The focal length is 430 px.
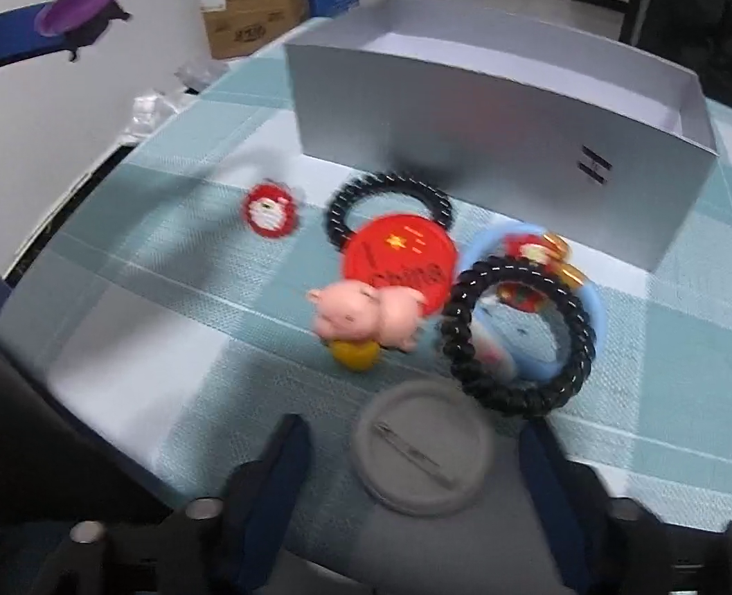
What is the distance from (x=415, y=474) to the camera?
11.4cm

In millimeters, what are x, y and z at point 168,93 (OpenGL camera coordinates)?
(-559, 560, -995)

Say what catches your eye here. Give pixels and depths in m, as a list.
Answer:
- open grey box (496, 136): 0.148 m
- small red brooch (269, 208): 0.169 m
- red disc (399, 262): 0.149 m
- pink pig charm (365, 309): 0.125 m
- checked table (717, 357): 0.122 m
- grey pin badge (421, 455): 0.117 m

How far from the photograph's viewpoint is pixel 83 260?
18.3cm

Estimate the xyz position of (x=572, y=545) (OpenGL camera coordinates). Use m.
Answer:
(0.039, -0.048, -0.066)

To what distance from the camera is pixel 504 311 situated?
0.145 metres

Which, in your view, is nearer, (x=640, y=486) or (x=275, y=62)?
(x=640, y=486)

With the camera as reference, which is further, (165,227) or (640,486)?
(165,227)

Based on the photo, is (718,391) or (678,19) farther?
(678,19)

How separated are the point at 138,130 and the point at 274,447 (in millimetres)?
1098

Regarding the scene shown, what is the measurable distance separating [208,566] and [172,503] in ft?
0.240

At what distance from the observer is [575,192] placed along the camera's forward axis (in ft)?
0.479

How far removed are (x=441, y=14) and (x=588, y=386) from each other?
0.210 m

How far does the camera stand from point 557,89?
201mm

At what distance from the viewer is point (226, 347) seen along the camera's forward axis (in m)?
0.146

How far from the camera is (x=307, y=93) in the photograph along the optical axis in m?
0.179

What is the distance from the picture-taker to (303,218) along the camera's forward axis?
0.182 meters

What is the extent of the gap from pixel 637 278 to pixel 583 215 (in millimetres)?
35
